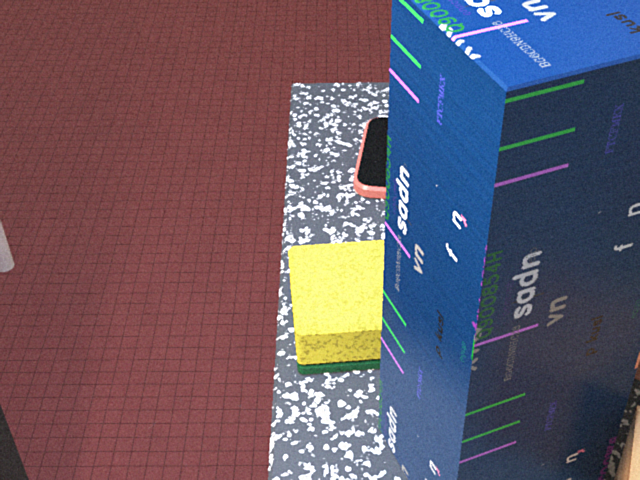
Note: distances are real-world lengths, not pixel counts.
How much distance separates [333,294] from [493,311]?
0.160 metres

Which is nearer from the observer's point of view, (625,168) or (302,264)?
(625,168)

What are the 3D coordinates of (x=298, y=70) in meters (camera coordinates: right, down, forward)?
(-0.043, -0.338, 1.889)

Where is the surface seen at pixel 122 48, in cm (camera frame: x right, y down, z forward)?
(-41.1, -39.8, 197.0)

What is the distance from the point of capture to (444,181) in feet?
0.926

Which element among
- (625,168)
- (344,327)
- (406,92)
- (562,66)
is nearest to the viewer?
(562,66)

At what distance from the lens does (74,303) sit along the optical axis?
1.402 metres

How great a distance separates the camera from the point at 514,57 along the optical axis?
0.244 metres

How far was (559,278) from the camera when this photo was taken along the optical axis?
290 millimetres

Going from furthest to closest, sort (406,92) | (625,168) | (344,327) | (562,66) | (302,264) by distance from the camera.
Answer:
(302,264), (344,327), (406,92), (625,168), (562,66)

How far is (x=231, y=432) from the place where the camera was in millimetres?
1218

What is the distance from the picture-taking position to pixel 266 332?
135.0cm

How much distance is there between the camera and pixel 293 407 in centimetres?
42.8

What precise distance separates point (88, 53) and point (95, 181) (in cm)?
44.6

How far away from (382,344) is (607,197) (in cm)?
13.3

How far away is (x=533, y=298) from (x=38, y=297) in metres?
1.225

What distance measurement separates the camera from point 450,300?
30.2 cm

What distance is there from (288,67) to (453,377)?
64.28 inches

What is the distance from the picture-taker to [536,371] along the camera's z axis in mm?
317

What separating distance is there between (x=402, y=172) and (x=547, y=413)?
103 mm

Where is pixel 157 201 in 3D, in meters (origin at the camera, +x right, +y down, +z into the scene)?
(-0.271, -0.064, 1.582)

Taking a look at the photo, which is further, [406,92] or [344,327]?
[344,327]
